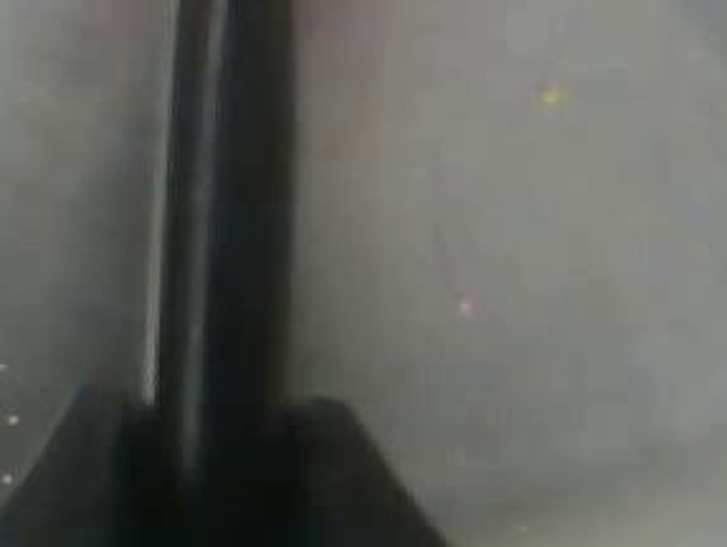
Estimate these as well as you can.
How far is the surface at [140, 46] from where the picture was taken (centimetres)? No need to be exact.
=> 12 centimetres
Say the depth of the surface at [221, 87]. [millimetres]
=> 118 millimetres
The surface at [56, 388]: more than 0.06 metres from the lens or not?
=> yes
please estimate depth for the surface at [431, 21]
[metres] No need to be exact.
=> 0.13 metres
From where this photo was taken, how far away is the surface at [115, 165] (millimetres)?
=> 124 millimetres
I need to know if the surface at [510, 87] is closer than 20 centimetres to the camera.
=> yes
